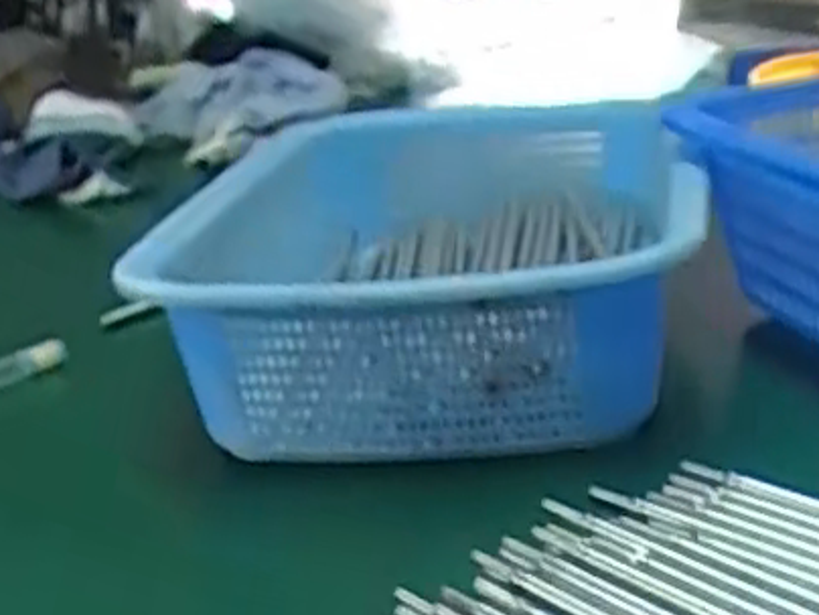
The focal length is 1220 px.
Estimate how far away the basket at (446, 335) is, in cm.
61.9
